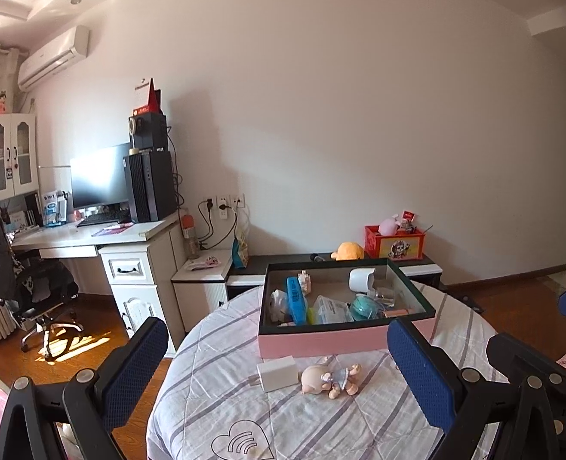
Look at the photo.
Ranking the red toy box @ (396,243) and the pink box @ (325,342) by distance from the camera, which comes out farther? Format: JSON -> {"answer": "red toy box"}
please estimate depth for the blue case @ (296,299)
Measure in centimetres. Format: JSON -> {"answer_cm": 43.6}
Which sits in front relative to the camera, the low cabinet @ (424,267) or the striped round table @ (303,454)? Format: JSON -> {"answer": "striped round table"}
How far into the scene is the white block @ (278,373), counting from the camera? Measure in centimetres. Format: JSON -> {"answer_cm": 30.5}
Tell me the distance from the viewpoint to the small doll @ (331,380). Measure in centimetres. Format: JSON -> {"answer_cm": 29.9}
Tell me how far into the scene point (162,231) sits, measured from the camera. Measure in centimetres. Format: JSON -> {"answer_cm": 127.0}
Determine the additional camera distance of the desk @ (80,237) over the white cup @ (361,280). Measure in centimetres. Format: JSON -> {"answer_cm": 60.4}
